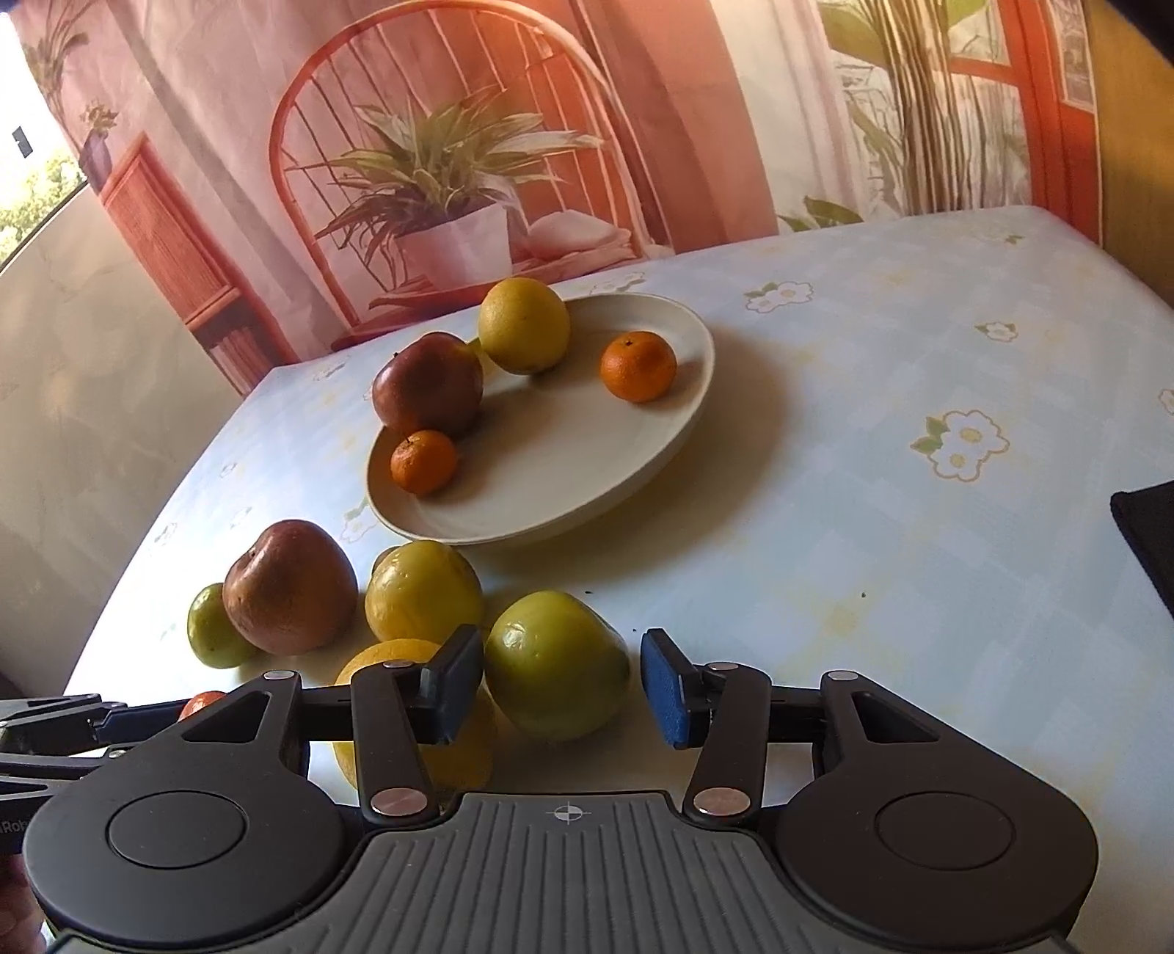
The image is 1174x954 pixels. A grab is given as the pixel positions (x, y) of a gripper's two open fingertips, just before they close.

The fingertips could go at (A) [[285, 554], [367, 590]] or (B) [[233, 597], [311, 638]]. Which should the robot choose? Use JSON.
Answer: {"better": "A", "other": "blocked"}

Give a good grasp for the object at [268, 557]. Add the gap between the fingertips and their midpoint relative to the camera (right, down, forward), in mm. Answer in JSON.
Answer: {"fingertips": [[243, 640], [359, 555]], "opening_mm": 79, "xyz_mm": [-126, 41, 238]}

